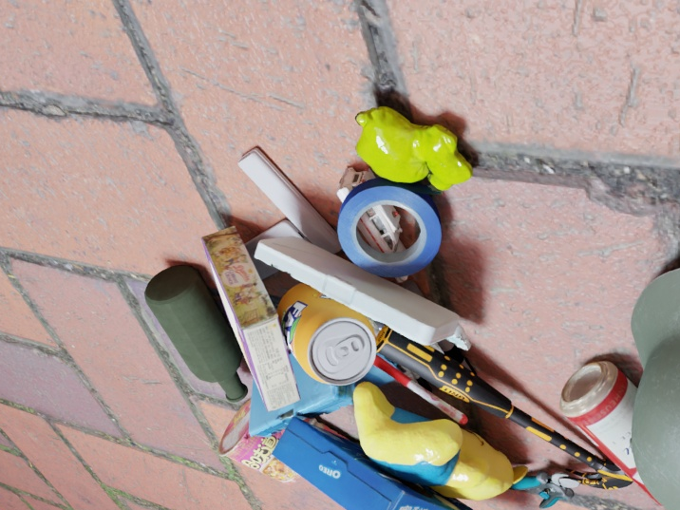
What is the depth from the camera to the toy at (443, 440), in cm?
98.0
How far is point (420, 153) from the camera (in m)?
0.699
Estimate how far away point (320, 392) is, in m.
1.021
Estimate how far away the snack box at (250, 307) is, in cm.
93.2
